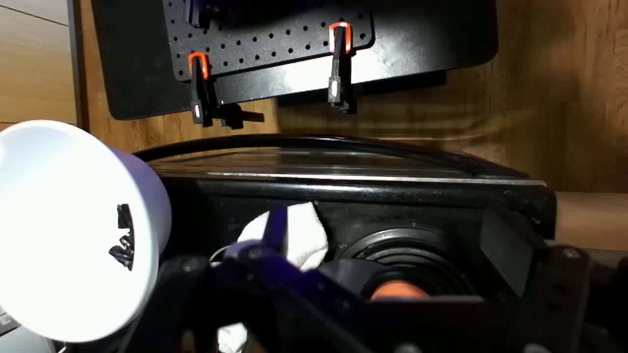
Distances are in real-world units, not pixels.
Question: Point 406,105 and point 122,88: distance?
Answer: Around 102.3 cm.

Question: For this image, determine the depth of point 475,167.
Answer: Around 50.3 cm.

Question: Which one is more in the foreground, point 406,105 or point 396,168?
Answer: Point 396,168.

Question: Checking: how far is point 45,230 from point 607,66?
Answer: Around 158.2 cm.

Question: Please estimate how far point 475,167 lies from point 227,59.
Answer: Around 38.3 cm.

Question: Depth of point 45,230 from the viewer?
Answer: Around 52.3 cm.

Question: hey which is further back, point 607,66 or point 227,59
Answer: Point 607,66.

